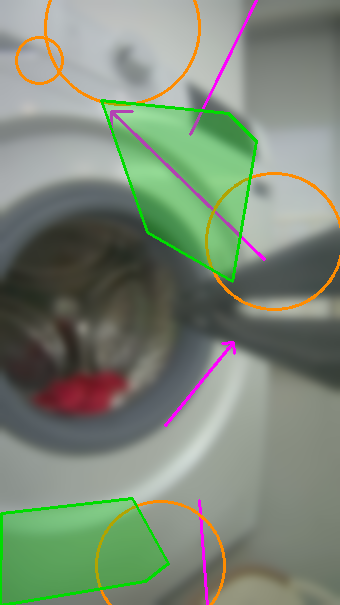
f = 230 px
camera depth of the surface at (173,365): 41.9cm
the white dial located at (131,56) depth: 27.1cm
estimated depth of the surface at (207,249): 38.3cm
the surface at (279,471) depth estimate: 67.4cm
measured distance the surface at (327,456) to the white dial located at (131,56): 106.5cm
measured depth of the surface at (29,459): 25.6cm
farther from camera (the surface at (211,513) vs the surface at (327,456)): the surface at (327,456)
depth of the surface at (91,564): 28.0cm
